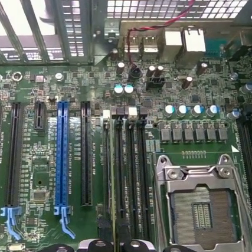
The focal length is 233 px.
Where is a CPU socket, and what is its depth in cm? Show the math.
Pixel: (202, 211)
Edge pixels: (155, 213), (249, 211)
Apparent size = sqrt((249 - 155)^2 + (213 - 211)^2) = 94 px
Physical size: about 7.8 cm
Depth = focal length * physical size / apparent size = 233 * 7.8 / 94 = 19.3 cm
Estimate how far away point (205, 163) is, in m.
0.205
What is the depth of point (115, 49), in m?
0.221
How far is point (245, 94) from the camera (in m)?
0.224
